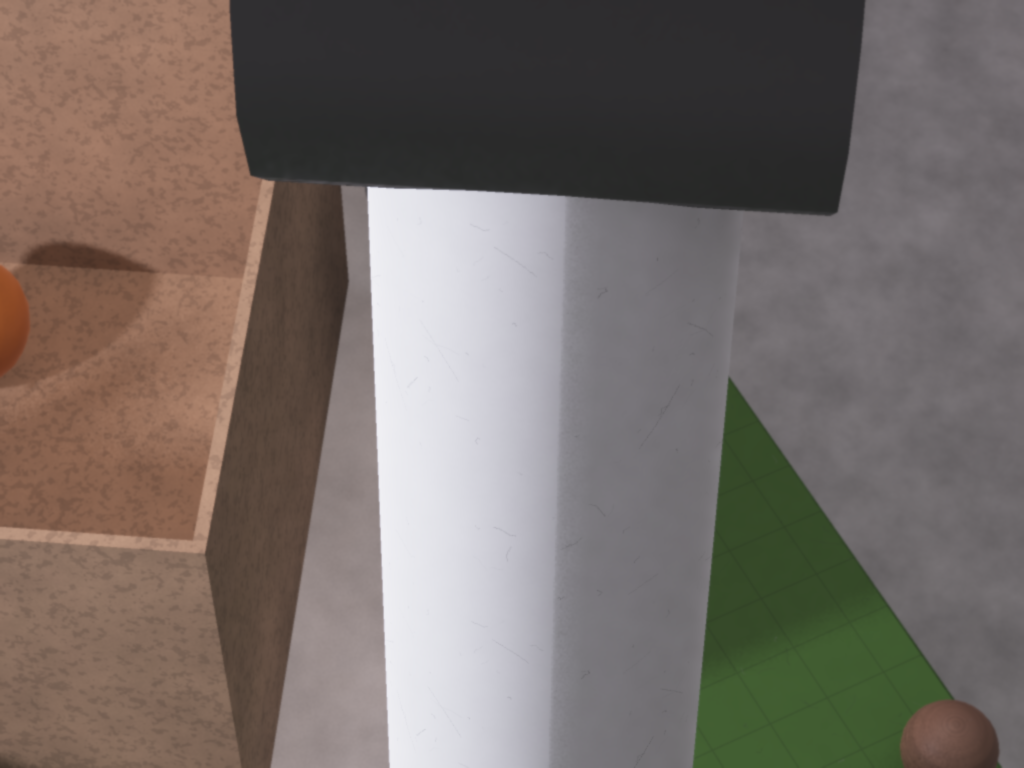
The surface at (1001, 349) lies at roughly 7.2 ft from the camera.
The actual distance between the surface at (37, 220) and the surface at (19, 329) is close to 0.2 ft.
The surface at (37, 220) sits 4.1 ft from the camera.
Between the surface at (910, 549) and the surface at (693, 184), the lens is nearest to the surface at (693, 184).
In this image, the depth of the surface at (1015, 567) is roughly 6.8 ft.
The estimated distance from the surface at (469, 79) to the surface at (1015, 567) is 5.6 ft.
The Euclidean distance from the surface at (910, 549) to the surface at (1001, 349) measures 0.7 ft.
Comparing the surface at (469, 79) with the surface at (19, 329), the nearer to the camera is the surface at (469, 79).
